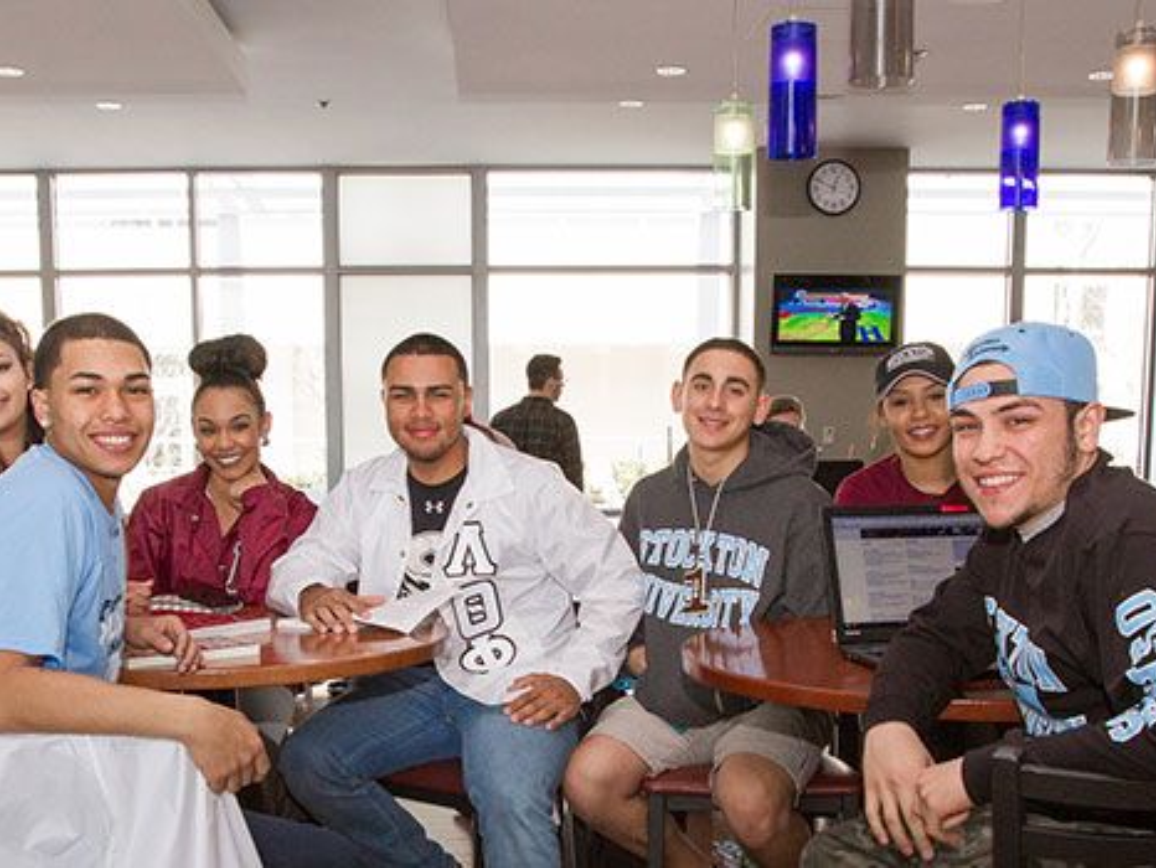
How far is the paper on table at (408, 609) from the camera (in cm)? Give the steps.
Edge pixels: (359, 623), (458, 587)
Actual size ≈ 24.3 cm
Size in the image = √((458 − 359)² + (623 − 587)²) = 105 px
Focal length ≈ 1070 px
Depth = focal length × actual size ÷ size in the image = 1070 × 24.3 ÷ 105 = 247.6 cm
